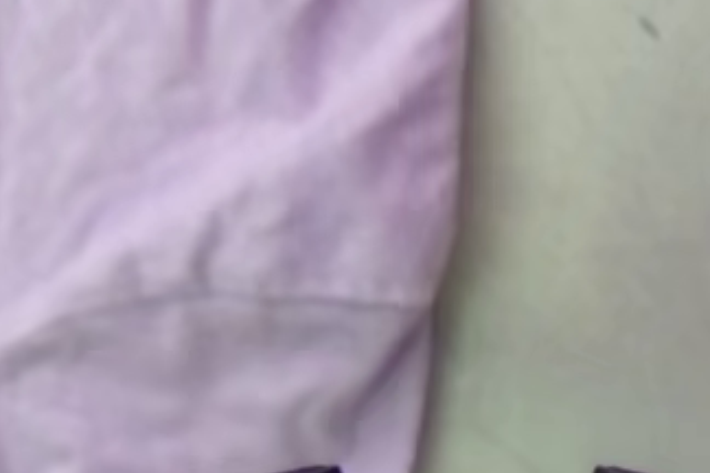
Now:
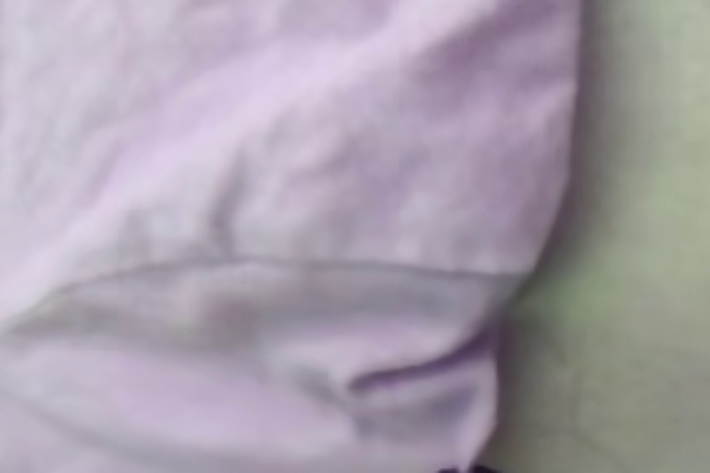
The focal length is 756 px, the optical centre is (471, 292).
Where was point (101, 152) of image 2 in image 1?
[88, 204]
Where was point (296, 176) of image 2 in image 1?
[257, 232]
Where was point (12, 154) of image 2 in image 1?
[7, 204]
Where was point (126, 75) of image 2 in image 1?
[110, 141]
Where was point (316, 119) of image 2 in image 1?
[268, 181]
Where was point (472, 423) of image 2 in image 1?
[402, 422]
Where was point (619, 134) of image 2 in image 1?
[498, 188]
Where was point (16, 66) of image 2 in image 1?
[13, 130]
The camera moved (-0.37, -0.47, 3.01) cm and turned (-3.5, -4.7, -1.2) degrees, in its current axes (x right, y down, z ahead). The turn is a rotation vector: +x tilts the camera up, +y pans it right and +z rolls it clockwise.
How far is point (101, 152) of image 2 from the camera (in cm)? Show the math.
Same point in image 1: (88, 204)
Lens distortion: too large to triangulate
Estimated depth ~ 12.1 cm
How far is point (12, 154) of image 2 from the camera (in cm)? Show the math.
Same point in image 1: (7, 204)
Lens distortion: too large to triangulate
Estimated depth ~ 12.8 cm
